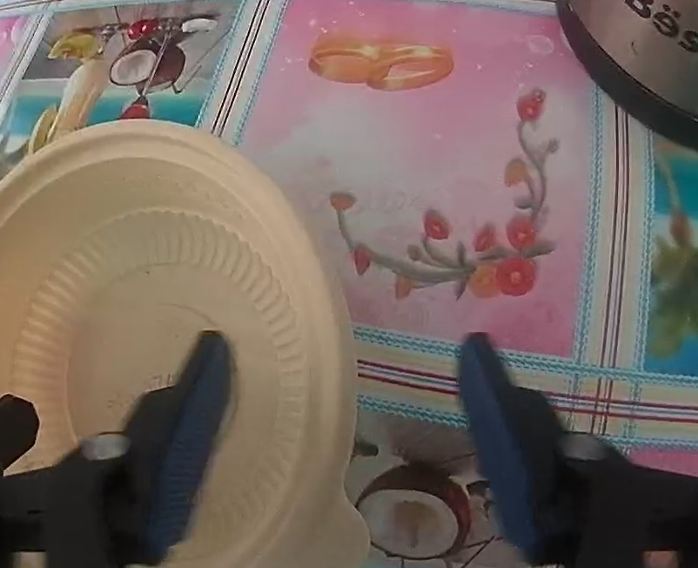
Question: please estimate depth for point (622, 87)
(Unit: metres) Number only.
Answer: 0.149

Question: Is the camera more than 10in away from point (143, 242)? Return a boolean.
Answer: false

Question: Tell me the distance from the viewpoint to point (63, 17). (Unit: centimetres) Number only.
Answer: 22.6

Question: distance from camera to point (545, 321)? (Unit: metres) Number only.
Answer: 0.149

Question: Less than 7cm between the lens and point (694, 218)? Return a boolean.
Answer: false

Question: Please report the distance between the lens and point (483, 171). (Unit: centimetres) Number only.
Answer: 16.3

